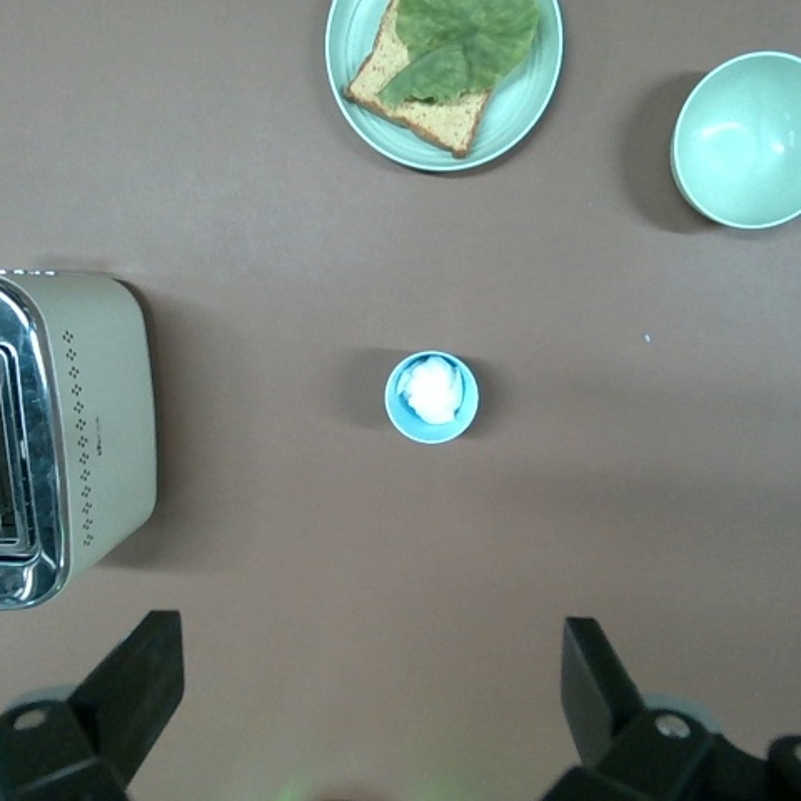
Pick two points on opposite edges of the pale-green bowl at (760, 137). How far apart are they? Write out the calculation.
Real size ≈ 13.5 cm
Opposite edges: (758, 52), (758, 227)
Size in pixels = 227 - 52 = 175 px
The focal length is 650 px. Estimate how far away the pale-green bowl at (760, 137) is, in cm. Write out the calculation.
Depth = focal length · real size / size in pixels = 650 · 13.5 / 175 = 50.1 cm
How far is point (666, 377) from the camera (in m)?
0.60
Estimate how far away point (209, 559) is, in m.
0.65
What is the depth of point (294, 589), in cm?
65.3
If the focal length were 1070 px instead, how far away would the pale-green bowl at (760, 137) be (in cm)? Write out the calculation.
Depth = focal length · real size / size in pixels = 1070 · 13.5 / 175 = 82.5 cm
